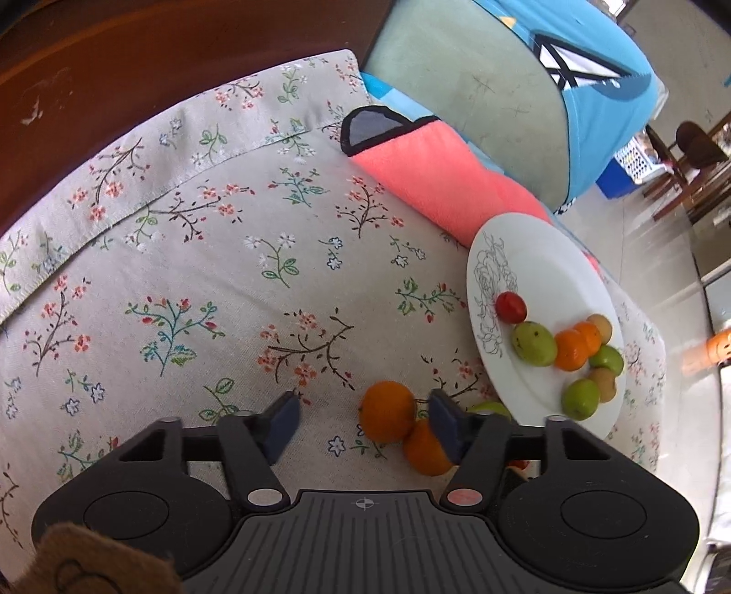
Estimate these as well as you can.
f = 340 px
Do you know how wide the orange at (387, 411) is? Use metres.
About 0.029 m across.
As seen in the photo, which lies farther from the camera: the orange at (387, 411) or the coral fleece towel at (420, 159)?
My answer is the coral fleece towel.
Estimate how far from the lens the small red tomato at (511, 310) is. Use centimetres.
The small red tomato at (511, 310) sits about 21.5 cm away.
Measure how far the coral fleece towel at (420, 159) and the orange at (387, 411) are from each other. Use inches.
Close to 7.5 in.
